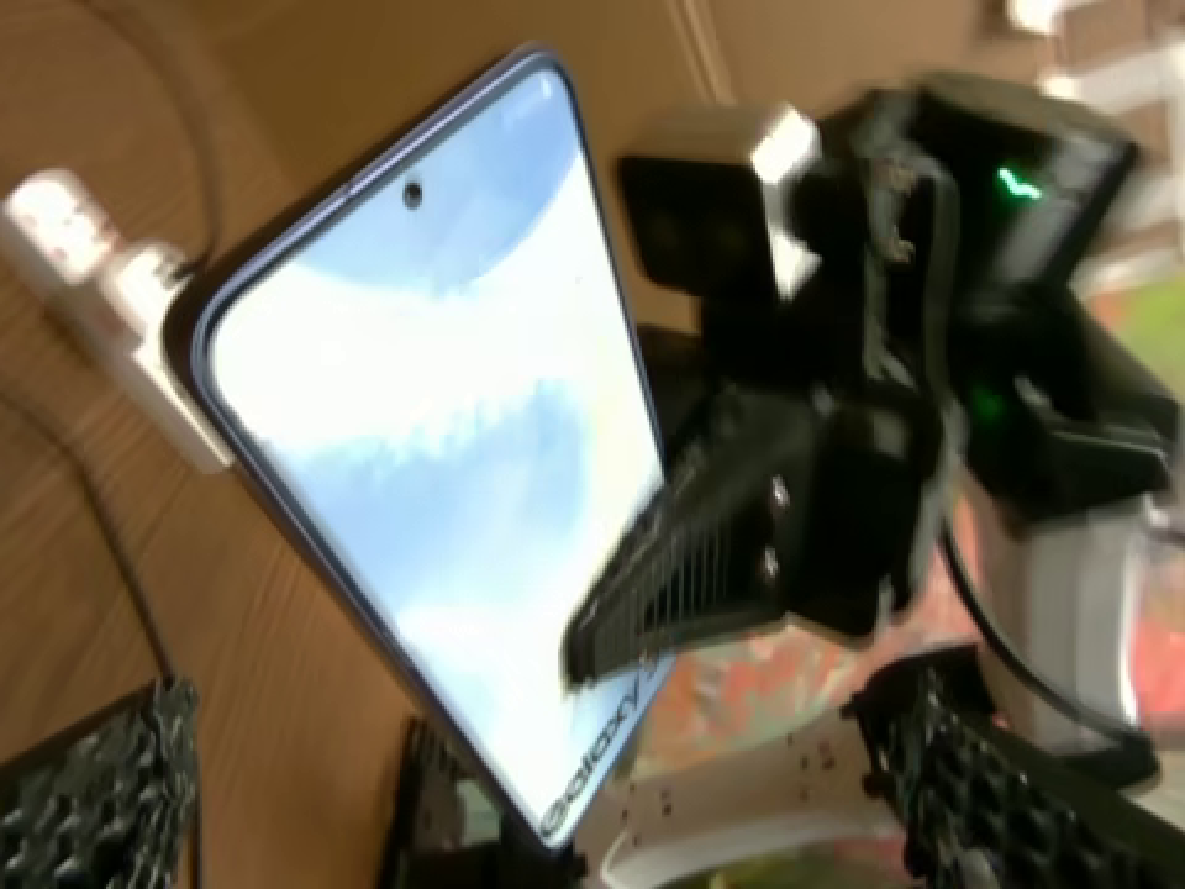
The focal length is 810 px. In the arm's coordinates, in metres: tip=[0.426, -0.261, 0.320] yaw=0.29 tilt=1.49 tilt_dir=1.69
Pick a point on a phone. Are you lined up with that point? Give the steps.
Phone: pixel (406, 356)
Spot straight below the gripper: left of the image
Offset right in the image ≈ -0.028 m (measured parallel to the ground, though from here the point appears right of the landing spot)
Offset up in the image ≈ 0.049 m
Image right, in the arm's axes = (cos(yaw), sin(yaw)) = (cos(0.29), sin(0.29)) = (0.958, 0.286)
Image up, in the arm's axes = (-sin(yaw), cos(yaw)) = (-0.286, 0.958)
Move = offset right × image right + offset up × image up = -0.028 × (0.958, 0.286) + 0.049 × (-0.286, 0.958) = (-0.041, 0.039) m
Goal = tip + move = (0.426, -0.261) + (-0.041, 0.039) = (0.385, -0.222) m
Length of the move = √((-0.041)² + 0.039²) = 0.057 m
Lined up (within 0.02 m)? 0.057 ≥ 0.02, so no
